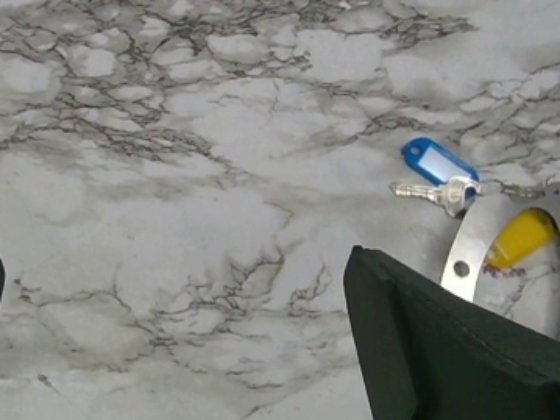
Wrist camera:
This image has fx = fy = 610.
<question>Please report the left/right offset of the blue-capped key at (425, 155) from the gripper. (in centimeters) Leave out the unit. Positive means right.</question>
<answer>14.4</answer>
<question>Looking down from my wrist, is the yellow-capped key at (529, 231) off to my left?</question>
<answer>no</answer>
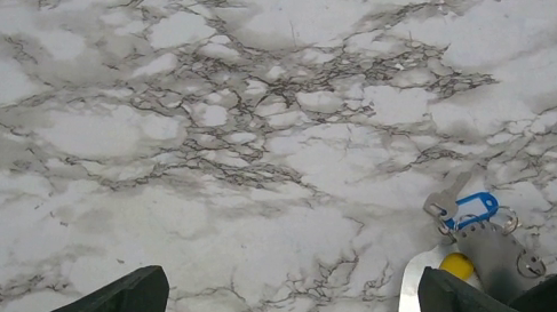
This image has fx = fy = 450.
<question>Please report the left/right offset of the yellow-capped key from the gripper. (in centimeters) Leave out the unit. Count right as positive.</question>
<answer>11.9</answer>
